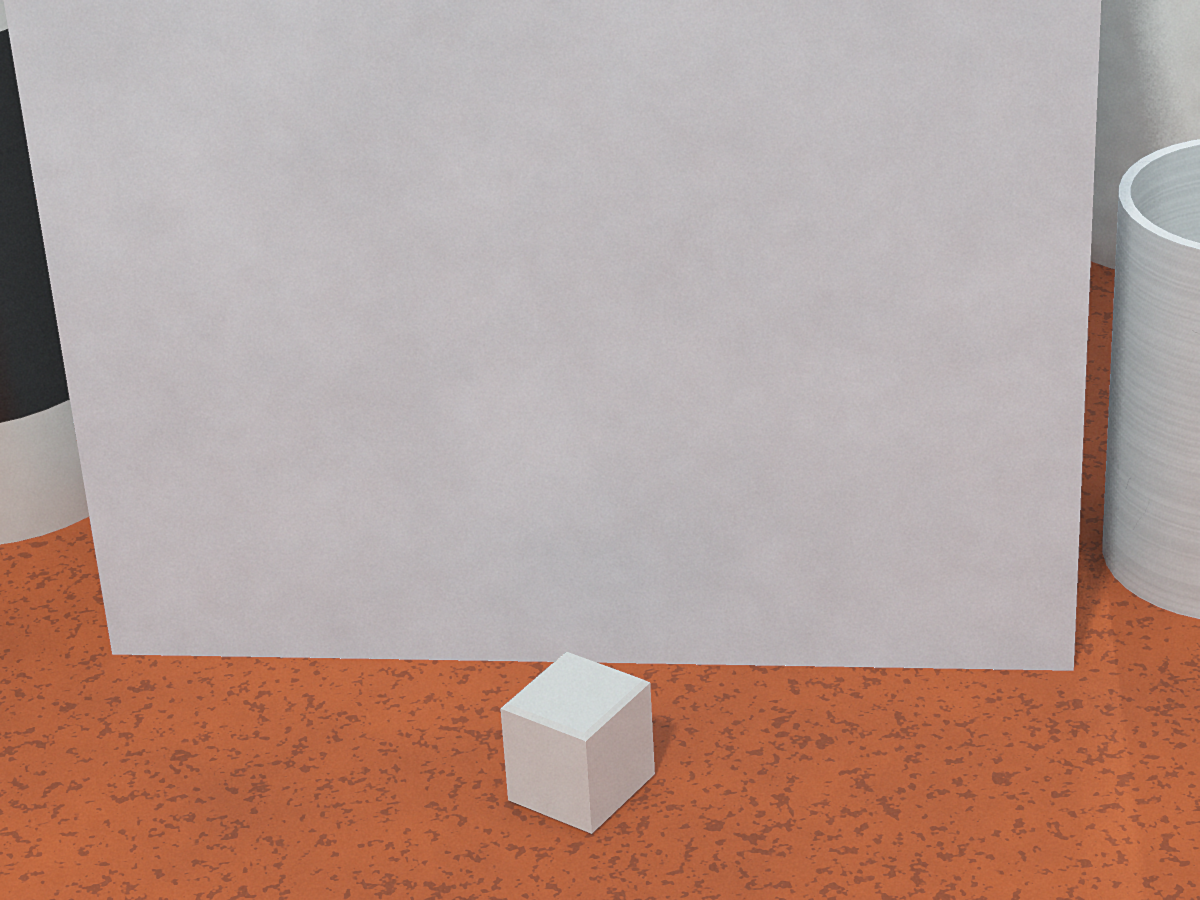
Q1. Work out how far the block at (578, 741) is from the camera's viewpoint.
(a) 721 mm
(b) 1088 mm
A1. (a)

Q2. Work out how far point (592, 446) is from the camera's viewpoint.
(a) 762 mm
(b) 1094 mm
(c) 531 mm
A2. (a)

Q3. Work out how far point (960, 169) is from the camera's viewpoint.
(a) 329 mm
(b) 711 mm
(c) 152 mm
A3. (b)

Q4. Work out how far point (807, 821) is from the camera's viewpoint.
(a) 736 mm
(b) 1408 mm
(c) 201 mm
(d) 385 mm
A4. (a)

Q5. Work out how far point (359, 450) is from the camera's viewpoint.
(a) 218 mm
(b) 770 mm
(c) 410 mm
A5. (b)

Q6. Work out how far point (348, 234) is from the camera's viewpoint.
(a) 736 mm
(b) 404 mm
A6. (a)

